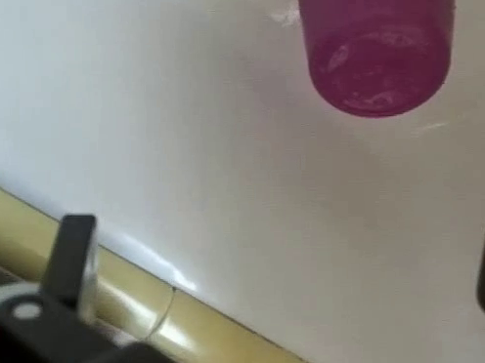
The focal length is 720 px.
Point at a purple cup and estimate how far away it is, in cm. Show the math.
Pixel: (379, 7)
Endpoints: (299, 13), (454, 0)
Span in pixels = √((454 - 299)² + (13 - 0)²) = 156 px
Physical span ≈ 6.4 cm
Distance from the camera = focal length × physical span / span in pixels = 720 × 6.4 / 156 = 29.5 cm
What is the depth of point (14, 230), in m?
0.288
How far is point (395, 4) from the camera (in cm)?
28.7
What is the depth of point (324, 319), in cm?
34.6
